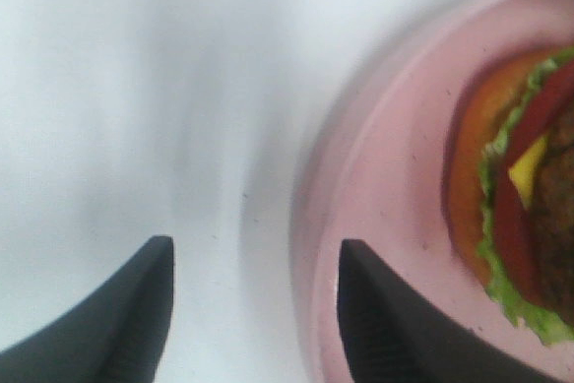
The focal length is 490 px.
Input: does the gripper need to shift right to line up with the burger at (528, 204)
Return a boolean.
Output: True
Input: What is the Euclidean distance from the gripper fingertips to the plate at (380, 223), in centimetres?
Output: Around 7.7 centimetres, I'd say.
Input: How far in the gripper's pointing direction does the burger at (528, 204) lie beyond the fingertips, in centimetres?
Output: Roughly 4.2 centimetres ahead of the tips.
